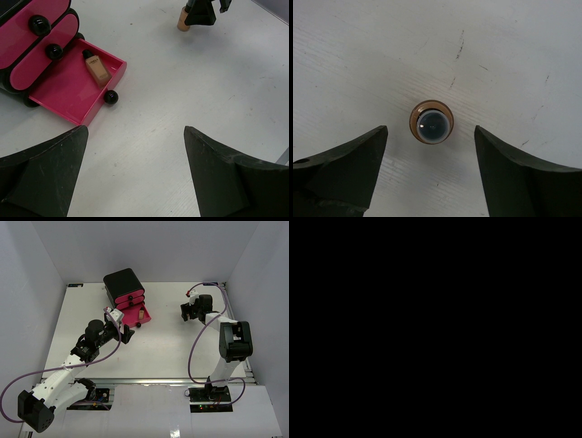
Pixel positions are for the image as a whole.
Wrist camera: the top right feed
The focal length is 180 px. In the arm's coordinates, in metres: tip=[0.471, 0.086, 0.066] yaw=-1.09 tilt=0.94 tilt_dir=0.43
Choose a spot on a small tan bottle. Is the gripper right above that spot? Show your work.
Small tan bottle: at (431, 122)
Spot straight below the gripper: (430, 130)
Gap right in the picture ≈ -0.001 m
Gap up in the picture ≈ 0.007 m
Picture right, in the arm's axes = (cos(yaw), sin(yaw)) = (cos(-1.09), sin(-1.09)) = (0.462, -0.887)
Picture up, in the arm's axes = (-sin(yaw), cos(yaw)) = (0.887, 0.462)
Move = gap right × picture right + gap up × picture up = -0.001 × (0.462, -0.887) + 0.007 × (0.887, 0.462) = (0.006, 0.004) m
New position = tip + move = (0.471, 0.086) + (0.006, 0.004) = (0.477, 0.090) m
Length of the move = √(0.006² + 0.004²) = 0.007 m
Lined up (within 0.02 m)? 0.007 < 0.02, so yes
